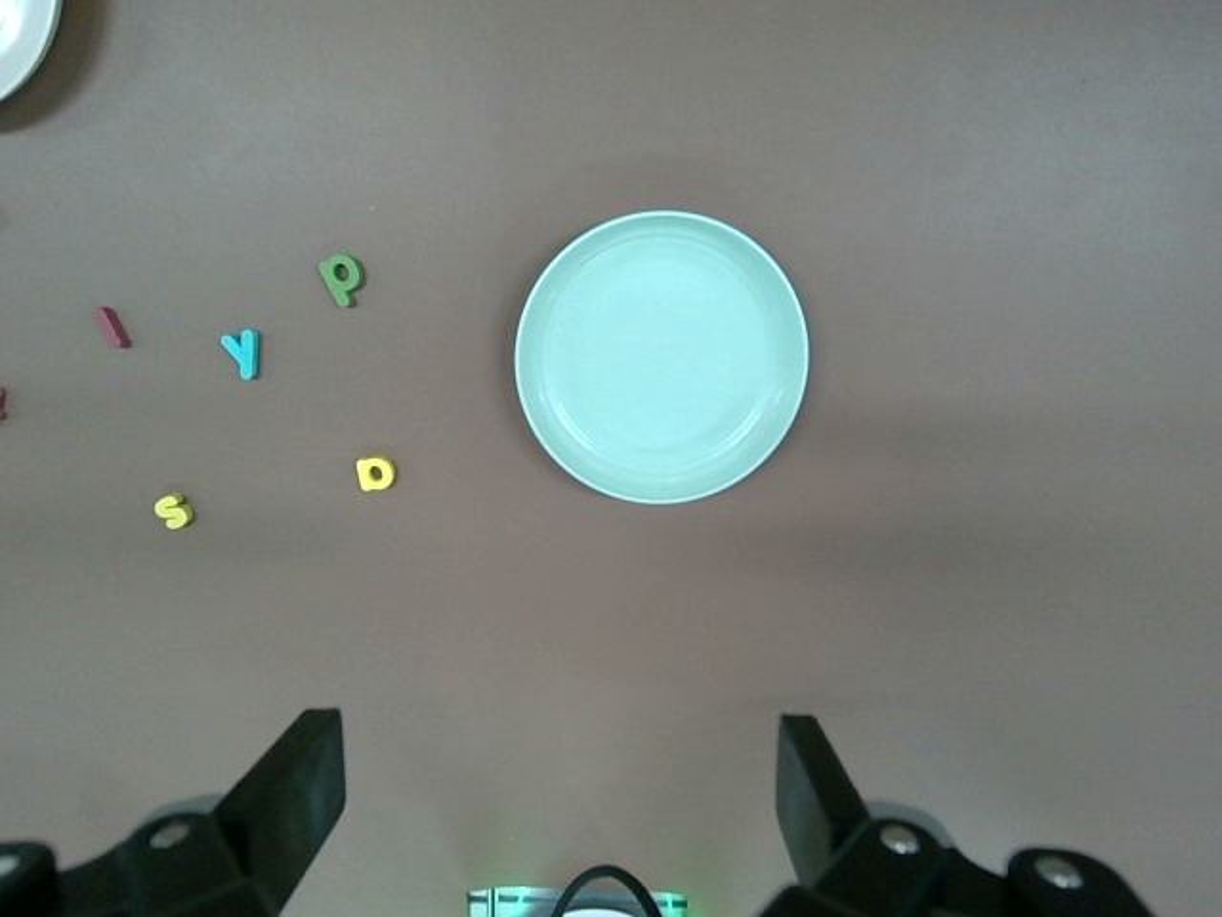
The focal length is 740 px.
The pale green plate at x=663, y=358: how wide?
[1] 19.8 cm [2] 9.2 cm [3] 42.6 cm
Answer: 1
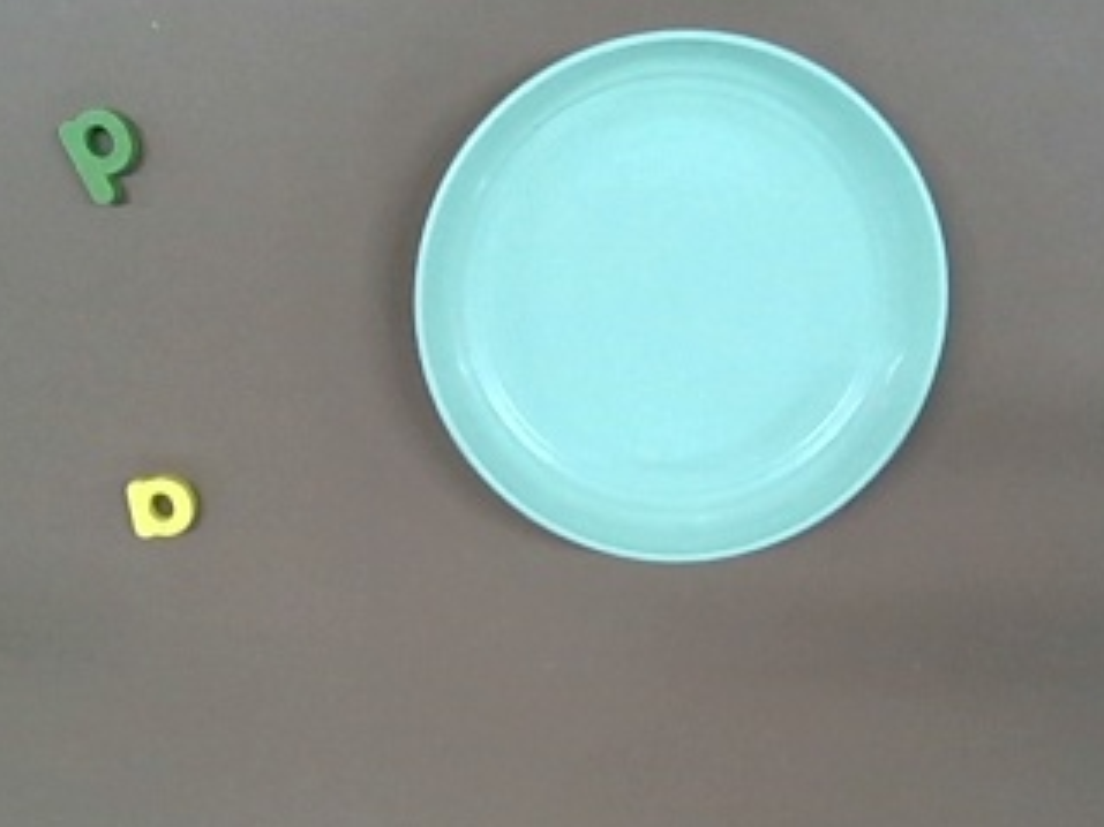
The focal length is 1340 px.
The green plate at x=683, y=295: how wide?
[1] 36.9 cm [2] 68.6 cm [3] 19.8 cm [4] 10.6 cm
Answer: 3
